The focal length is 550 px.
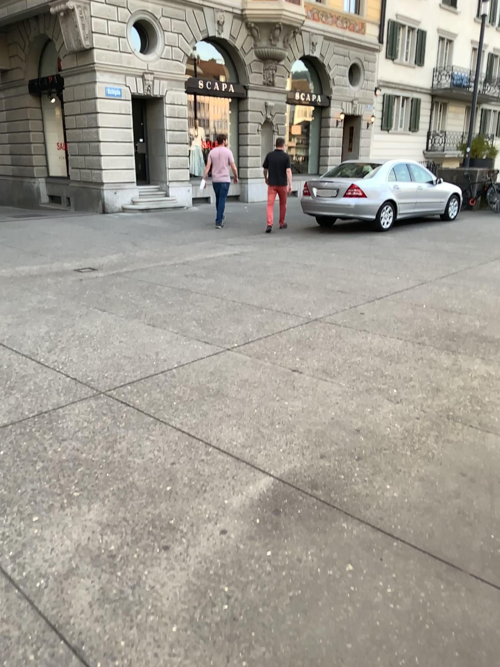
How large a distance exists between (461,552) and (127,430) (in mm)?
1757

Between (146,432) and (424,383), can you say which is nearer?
(146,432)

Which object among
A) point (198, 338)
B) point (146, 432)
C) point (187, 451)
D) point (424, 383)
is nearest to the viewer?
point (187, 451)

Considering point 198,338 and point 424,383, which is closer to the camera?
point 424,383

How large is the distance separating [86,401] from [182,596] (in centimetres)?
175

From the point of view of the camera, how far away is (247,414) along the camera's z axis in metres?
3.21

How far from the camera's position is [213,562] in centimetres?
203

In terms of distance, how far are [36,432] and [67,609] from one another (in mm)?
1349

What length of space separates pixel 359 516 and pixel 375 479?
0.97ft

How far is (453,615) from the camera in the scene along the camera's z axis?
1789 millimetres

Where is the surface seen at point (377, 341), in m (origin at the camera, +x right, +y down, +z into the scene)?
(1.02, 0.08, 4.46)

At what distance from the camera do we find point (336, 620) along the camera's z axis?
1.77 metres

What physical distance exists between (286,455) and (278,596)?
0.93m

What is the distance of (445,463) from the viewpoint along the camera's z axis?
267 cm

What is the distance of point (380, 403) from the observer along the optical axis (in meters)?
3.33

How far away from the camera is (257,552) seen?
208cm

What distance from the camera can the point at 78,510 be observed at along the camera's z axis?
91.7 inches

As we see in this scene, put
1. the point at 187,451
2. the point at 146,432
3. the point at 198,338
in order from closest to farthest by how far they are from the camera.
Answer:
the point at 187,451 → the point at 146,432 → the point at 198,338

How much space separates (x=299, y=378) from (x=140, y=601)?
82.6 inches

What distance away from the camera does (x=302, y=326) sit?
488 cm

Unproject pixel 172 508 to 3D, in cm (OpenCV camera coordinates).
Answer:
(-33, 75, 235)

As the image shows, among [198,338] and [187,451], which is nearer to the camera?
[187,451]

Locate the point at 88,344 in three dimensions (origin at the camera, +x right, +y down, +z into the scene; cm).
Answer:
(-129, 10, 441)
